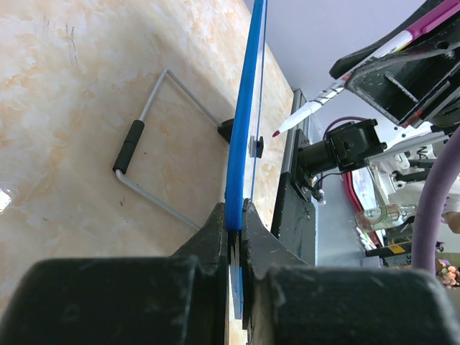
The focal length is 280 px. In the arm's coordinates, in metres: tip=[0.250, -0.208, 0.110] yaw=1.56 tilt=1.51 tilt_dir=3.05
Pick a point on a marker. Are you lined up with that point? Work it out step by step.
Marker: at (432, 24)
Where the gripper would land if it went straight down: (124, 248)
Offset right in the picture ≈ 0.071 m
Offset up in the picture ≈ 0.141 m
Picture right, in the arm's axes = (cos(yaw), sin(yaw)) = (cos(1.56), sin(1.56)) = (0.011, 1.000)
Picture up, in the arm's axes = (-sin(yaw), cos(yaw)) = (-1.000, 0.011)
Move = offset right × picture right + offset up × picture up = 0.071 × (0.011, 1.000) + 0.141 × (-1.000, 0.011) = (-0.140, 0.073) m
Target = tip + move = (0.250, -0.208) + (-0.140, 0.073) = (0.110, -0.135) m
Length of the move = √((-0.140)² + 0.073²) = 0.158 m
Lined up (within 0.02 m)? 0.158 ≥ 0.02, so no
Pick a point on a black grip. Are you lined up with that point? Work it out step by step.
Black grip: at (122, 163)
Where the gripper would land if it went straight down: (124, 248)
Offset right in the picture ≈ -0.022 m
Offset up in the picture ≈ 0.061 m
Picture right, in the arm's axes = (cos(yaw), sin(yaw)) = (cos(1.56), sin(1.56)) = (0.011, 1.000)
Picture up, in the arm's axes = (-sin(yaw), cos(yaw)) = (-1.000, 0.011)
Move = offset right × picture right + offset up × picture up = -0.022 × (0.011, 1.000) + 0.061 × (-1.000, 0.011) = (-0.061, -0.021) m
Target = tip + move = (0.250, -0.208) + (-0.061, -0.021) = (0.189, -0.229) m
Length of the move = √((-0.061)² + (-0.021)²) = 0.065 m
Lined up (within 0.02 m)? 0.065 ≥ 0.02, so no
